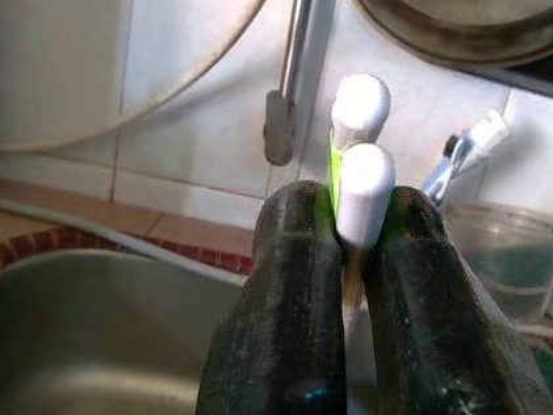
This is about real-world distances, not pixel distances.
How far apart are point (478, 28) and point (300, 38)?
16.0cm

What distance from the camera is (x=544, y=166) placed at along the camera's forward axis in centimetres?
54.6

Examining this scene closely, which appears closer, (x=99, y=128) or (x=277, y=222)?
(x=277, y=222)

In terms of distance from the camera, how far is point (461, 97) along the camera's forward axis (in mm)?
523

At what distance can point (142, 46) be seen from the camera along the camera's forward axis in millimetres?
523

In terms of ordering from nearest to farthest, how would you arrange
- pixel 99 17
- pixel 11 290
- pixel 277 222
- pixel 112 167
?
1. pixel 277 222
2. pixel 11 290
3. pixel 99 17
4. pixel 112 167

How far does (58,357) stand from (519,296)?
1.405ft

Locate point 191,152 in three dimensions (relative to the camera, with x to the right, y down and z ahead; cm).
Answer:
(-9.0, -5.8, 56.1)

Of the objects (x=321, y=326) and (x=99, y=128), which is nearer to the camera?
(x=321, y=326)

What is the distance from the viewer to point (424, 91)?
1.713 feet

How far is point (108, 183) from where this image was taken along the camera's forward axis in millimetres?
577

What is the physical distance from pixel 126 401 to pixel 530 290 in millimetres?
394

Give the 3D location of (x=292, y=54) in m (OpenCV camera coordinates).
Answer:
(0.015, -0.144, 0.488)

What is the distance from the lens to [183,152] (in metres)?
0.561

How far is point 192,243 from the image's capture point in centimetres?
53.1

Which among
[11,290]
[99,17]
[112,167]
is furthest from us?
[112,167]

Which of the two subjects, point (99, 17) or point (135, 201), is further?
point (135, 201)

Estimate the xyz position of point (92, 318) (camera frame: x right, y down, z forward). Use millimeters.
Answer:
(-174, 105, 516)

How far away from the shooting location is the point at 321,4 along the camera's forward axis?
497 millimetres

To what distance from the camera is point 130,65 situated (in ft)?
1.739

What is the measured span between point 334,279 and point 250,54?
473 millimetres

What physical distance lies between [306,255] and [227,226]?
50.7cm

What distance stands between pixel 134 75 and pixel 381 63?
0.249 m
